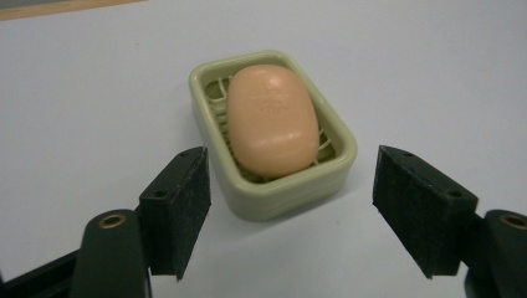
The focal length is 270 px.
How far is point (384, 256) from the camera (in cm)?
15.7
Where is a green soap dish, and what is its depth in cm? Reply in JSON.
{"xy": [260, 198], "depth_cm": 14.7}
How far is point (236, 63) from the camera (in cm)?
21.0
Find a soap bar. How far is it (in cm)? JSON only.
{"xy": [271, 116], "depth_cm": 16.0}
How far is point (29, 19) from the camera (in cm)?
28.8
